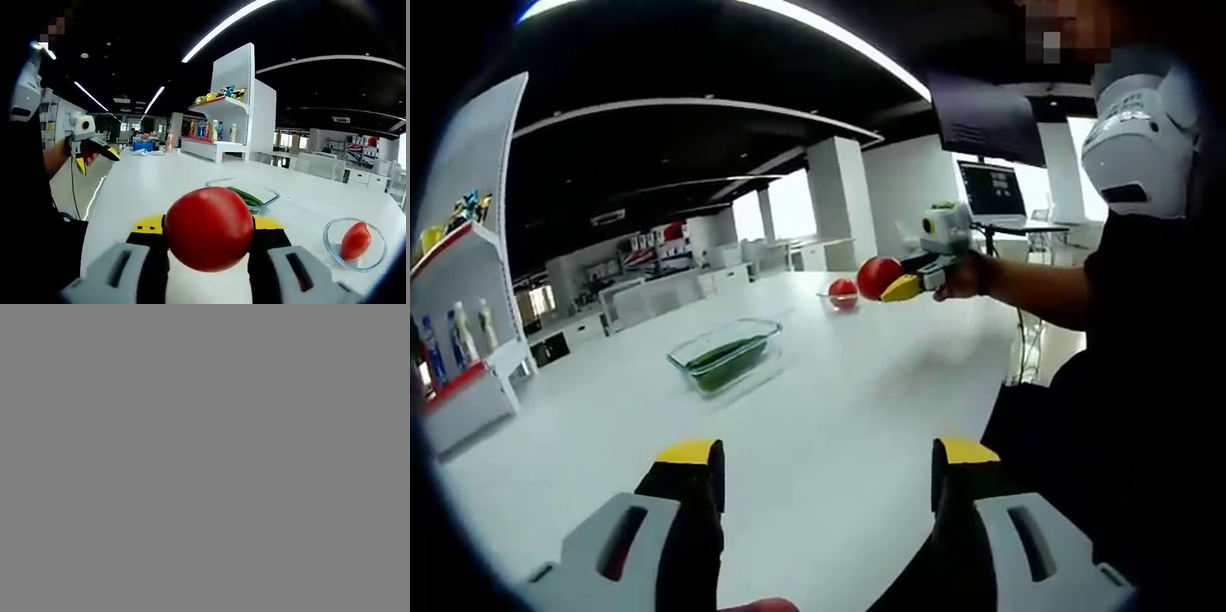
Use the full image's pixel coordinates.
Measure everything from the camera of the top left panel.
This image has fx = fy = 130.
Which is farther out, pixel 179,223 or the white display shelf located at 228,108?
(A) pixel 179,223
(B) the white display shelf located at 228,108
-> B
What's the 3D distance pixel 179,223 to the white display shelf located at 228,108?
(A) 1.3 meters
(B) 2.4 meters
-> A
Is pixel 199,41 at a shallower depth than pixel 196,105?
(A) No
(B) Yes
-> A
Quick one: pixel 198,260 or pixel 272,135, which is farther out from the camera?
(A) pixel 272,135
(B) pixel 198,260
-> A
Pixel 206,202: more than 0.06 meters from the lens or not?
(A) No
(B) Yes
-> B
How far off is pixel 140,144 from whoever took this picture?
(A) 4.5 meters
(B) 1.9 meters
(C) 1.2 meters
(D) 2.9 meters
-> C
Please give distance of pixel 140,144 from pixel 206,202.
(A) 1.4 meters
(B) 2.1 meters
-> A
